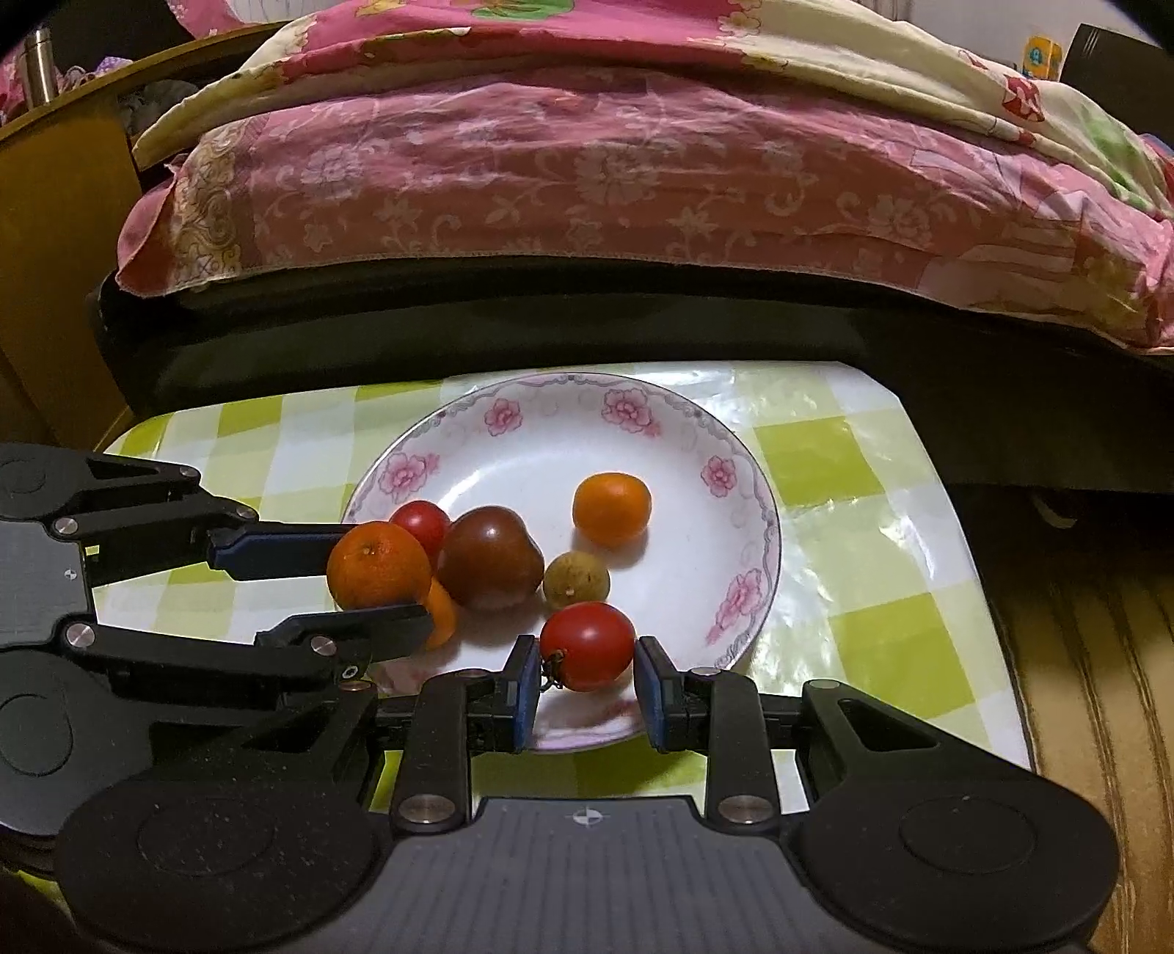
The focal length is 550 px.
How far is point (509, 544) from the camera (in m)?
0.193
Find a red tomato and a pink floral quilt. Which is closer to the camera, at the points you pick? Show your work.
Red tomato: at (593, 637), depth ~ 14.0 cm
Pink floral quilt: at (548, 160), depth ~ 23.0 cm
Compare the depths: 14.0 < 23.0
Closer to the camera: red tomato
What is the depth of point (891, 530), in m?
0.226
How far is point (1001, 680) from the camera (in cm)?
17.3
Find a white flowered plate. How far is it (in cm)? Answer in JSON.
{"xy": [519, 442], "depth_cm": 26.2}
